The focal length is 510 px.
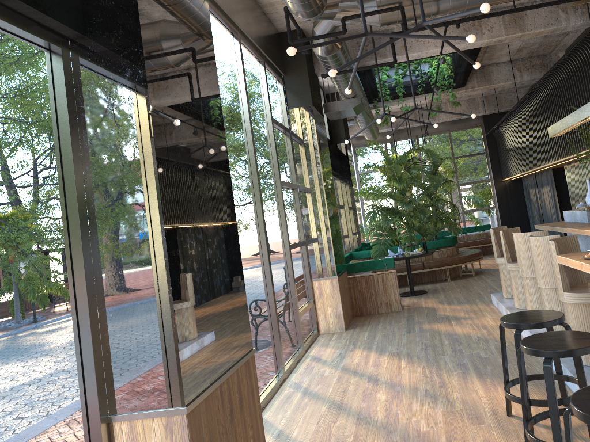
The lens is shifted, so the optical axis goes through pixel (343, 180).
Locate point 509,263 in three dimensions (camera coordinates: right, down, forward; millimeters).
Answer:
(2043, 1028, 6318)

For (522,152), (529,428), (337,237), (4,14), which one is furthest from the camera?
(522,152)

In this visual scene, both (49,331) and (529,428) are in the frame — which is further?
(529,428)

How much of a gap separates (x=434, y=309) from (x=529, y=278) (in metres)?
2.50

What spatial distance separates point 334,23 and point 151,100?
346 cm

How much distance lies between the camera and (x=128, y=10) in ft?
8.27

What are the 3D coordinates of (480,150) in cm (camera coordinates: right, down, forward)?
(406, -88, 1521)

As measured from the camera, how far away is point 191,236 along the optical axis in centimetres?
270

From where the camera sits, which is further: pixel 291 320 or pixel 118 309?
pixel 291 320

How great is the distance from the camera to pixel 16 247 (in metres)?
2.08

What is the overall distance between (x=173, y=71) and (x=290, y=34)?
8.60 ft

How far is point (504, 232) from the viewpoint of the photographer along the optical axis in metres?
6.56

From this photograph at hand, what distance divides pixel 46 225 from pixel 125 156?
1.50 feet

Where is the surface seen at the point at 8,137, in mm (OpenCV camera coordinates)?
(-1398, -179, 2131)

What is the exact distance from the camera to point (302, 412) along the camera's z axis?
13.9ft

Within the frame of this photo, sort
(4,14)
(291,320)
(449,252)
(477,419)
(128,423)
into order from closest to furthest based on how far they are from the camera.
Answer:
1. (4,14)
2. (128,423)
3. (477,419)
4. (291,320)
5. (449,252)

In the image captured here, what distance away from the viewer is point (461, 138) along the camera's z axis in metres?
15.3

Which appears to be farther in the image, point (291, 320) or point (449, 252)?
point (449, 252)

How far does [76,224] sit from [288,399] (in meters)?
2.95

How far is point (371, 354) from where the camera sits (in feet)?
18.8

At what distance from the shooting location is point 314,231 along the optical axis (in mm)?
7349

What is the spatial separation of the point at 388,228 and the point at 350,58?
5091mm

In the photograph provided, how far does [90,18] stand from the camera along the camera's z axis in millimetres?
2543
